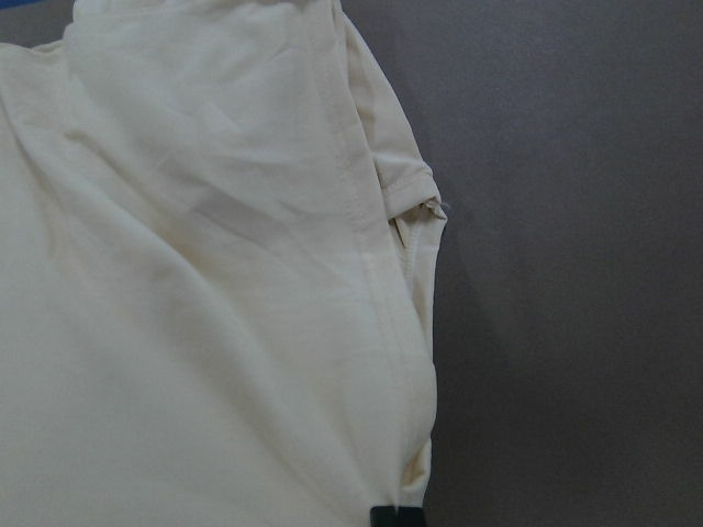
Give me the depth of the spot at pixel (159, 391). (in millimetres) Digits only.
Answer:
257
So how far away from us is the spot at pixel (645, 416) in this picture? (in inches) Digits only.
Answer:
9.7
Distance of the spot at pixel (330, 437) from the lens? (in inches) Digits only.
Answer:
9.3
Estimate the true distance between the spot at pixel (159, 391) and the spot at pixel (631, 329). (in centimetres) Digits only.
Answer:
24.0
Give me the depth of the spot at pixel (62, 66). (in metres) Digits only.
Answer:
0.327
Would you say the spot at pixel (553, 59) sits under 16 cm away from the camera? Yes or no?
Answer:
No.
